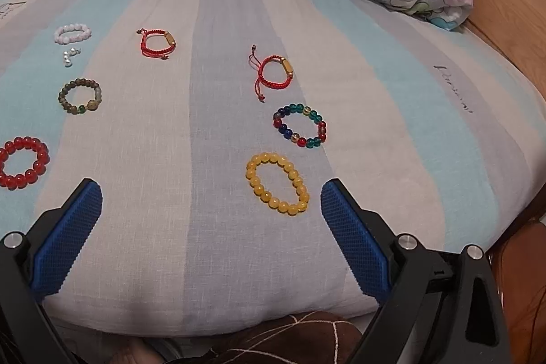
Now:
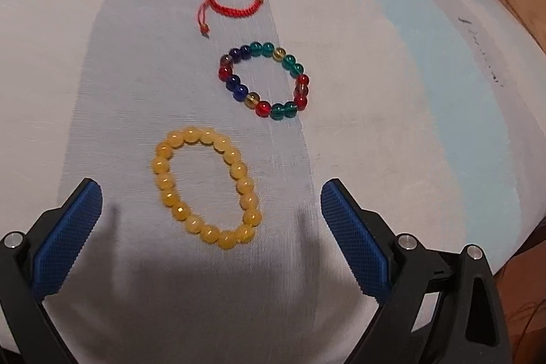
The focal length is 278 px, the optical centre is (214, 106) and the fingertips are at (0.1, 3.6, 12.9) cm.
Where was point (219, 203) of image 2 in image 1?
[285, 192]
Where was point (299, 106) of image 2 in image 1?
[322, 140]
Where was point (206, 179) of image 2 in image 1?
[276, 180]
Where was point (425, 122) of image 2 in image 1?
[406, 143]
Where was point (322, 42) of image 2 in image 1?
[333, 99]
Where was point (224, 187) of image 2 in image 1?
[286, 184]
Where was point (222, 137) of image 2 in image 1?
[282, 157]
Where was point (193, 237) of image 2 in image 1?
[274, 211]
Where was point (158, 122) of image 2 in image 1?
[244, 151]
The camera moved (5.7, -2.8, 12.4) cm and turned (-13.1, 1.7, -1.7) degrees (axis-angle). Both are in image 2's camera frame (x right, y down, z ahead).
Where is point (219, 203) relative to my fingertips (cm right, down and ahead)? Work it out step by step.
Same point in image 1: (285, 192)
Lens distortion: small
With the camera's turn undone = (285, 192) rotated by (13.1, -1.7, 1.7) degrees = (272, 127)
Shift in y = 127 - 203 = -76 px
Pixels from centre = 127 - 106 = 21 px
Depth = (focal length * move down - pixels from centre * move ahead) / shift = (278 * (-2.8) - 21 * 12.4) / (-76) = (-778.4 - 260.4) / (-76) = -1038.8 / (-76) = 13.7 cm
Right of the camera: about 0.2 cm
Down from the camera: about 5.0 cm
From the fingertips = (right, down, depth) - fingertips = (0.2, 5.0, 13.7) - (0.1, 3.6, 12.9) = (0.1, 1.4, 0.8) cm
Would the fingertips close on that exact spot? maybe
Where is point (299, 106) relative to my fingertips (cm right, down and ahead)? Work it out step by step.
Same point in image 1: (322, 140)
Lens distortion: too large to triangulate
Depth by eye: about 18.4 cm
Right of the camera: about 5.8 cm
Down from the camera: about 0.0 cm
From the fingertips = (right, down, depth) - fingertips = (5.8, 0.0, 18.4) - (0.1, 3.6, 12.9) = (5.7, -3.6, 5.5) cm
Would the fingertips close on that exact spot? no
